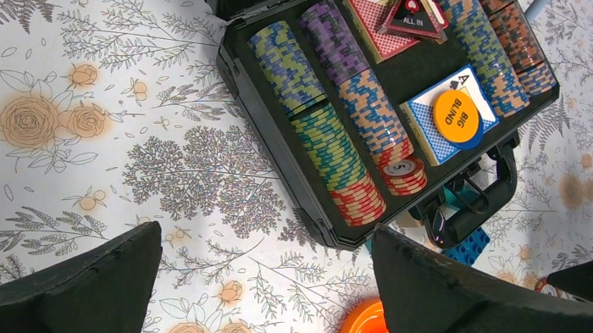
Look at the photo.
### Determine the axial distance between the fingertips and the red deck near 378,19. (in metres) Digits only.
0.240

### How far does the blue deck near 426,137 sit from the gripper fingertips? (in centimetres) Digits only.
23.4

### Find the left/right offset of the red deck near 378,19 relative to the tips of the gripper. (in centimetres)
right by 10.0

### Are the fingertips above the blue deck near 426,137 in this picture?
no

